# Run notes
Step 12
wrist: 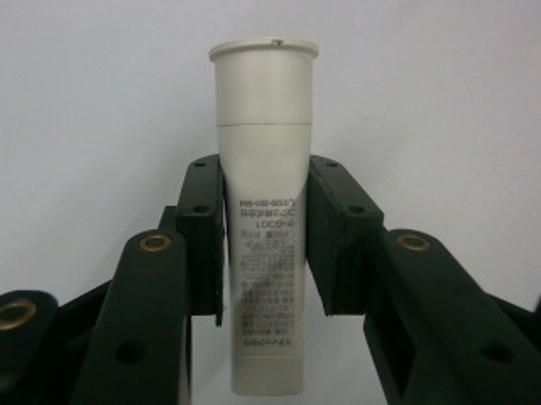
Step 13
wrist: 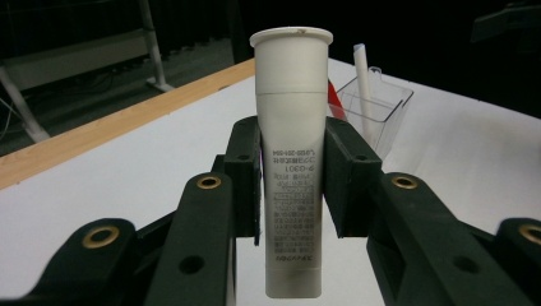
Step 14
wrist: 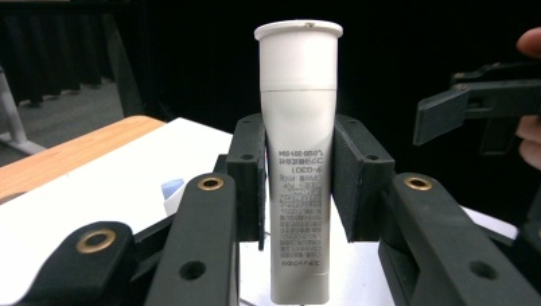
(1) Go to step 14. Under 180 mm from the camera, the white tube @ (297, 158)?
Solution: yep
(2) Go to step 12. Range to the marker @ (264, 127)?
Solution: 80 mm
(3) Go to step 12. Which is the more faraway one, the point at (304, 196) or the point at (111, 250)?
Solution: the point at (111, 250)
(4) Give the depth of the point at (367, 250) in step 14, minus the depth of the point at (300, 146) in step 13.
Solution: 204 mm
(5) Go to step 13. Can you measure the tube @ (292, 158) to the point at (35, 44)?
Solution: 2048 mm
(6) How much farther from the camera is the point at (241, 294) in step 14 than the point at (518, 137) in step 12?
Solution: 67 mm
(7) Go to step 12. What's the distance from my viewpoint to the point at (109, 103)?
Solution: 170 mm
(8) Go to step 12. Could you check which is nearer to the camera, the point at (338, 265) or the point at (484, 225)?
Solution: the point at (338, 265)
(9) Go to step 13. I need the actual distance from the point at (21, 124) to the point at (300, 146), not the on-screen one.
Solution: 1979 mm
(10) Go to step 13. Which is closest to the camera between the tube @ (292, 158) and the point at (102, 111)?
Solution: the tube @ (292, 158)
